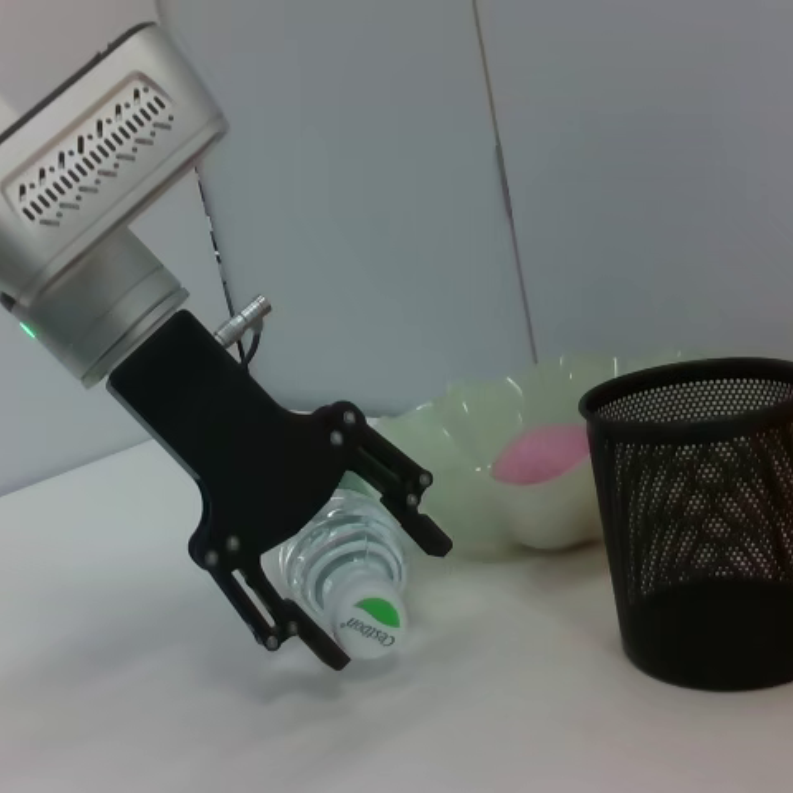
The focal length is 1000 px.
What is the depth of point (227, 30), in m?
0.857
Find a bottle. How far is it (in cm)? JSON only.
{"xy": [344, 562], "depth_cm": 43.0}
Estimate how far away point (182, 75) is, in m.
0.342
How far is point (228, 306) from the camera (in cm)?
99.7
